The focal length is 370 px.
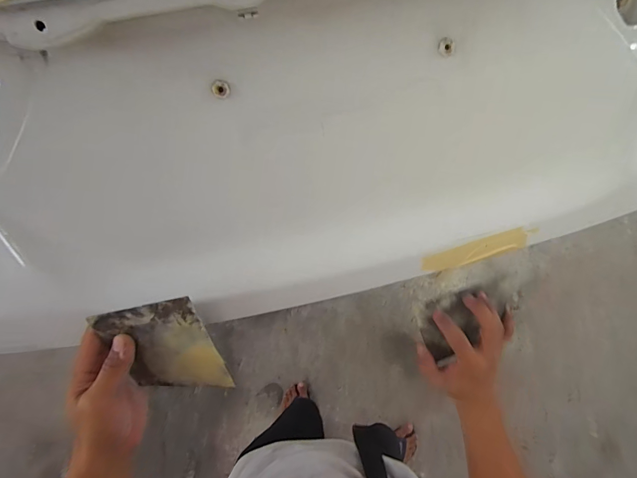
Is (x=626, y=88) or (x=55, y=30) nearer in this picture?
(x=55, y=30)

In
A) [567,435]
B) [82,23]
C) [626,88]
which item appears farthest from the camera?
[567,435]

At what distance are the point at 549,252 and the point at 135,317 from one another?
63.84 inches

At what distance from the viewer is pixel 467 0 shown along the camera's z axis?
312 mm

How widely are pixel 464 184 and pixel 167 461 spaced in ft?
5.29

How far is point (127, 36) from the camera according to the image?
302 mm

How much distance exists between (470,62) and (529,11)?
0.07 meters

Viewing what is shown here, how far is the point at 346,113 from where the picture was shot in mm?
349

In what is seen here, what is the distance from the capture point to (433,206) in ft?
1.21

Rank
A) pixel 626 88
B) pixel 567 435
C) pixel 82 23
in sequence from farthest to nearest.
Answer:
pixel 567 435, pixel 626 88, pixel 82 23

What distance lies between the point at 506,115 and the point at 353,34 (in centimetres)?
17.4

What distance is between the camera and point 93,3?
26.9 cm

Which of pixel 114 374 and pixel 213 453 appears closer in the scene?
pixel 114 374

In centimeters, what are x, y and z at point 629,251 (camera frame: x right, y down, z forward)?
(137.3, 5.4, 147.1)

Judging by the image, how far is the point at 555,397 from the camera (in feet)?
4.45

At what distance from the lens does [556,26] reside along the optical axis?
336mm

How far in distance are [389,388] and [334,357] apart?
0.26m

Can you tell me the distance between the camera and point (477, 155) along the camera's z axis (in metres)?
0.36

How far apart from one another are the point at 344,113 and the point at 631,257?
5.799 ft

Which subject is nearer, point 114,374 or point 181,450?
point 114,374

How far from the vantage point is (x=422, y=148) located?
36.2 cm

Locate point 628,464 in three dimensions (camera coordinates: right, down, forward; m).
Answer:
(1.190, 0.862, 1.277)

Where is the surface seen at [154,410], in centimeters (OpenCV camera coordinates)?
(-64.7, 68.9, 155.4)
